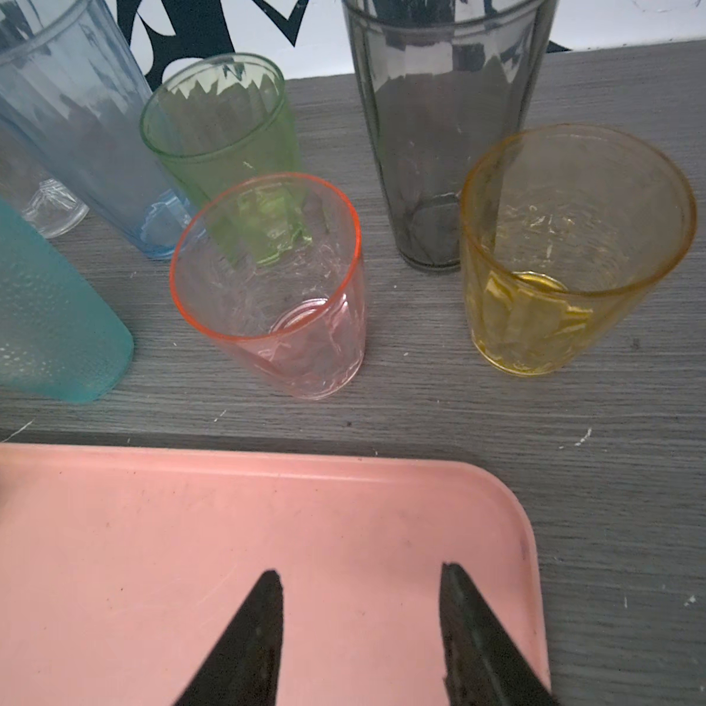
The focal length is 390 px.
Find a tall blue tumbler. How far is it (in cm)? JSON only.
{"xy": [40, 60], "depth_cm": 18.0}
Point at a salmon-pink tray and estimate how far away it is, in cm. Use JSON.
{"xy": [130, 542], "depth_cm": 21.2}
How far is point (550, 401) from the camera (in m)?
0.21
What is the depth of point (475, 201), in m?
0.17
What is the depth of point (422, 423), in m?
0.22
